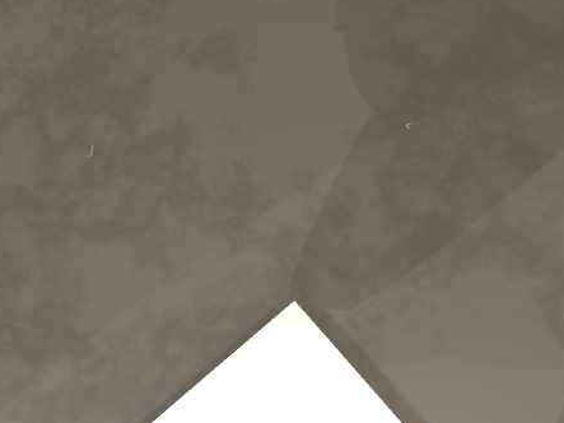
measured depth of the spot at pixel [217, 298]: 0.18 meters
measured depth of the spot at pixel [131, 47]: 0.21 meters
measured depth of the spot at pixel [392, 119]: 0.20 meters
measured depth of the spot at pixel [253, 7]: 0.22 meters
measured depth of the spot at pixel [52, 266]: 0.18 meters
